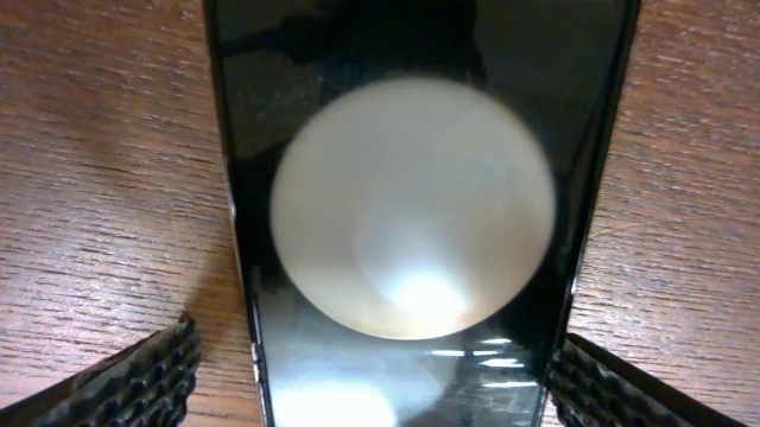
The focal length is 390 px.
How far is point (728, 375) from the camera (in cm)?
10.1
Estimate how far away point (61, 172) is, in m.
0.082
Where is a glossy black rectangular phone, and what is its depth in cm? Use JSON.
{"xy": [537, 51], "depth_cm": 7.1}
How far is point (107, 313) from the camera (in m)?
0.095
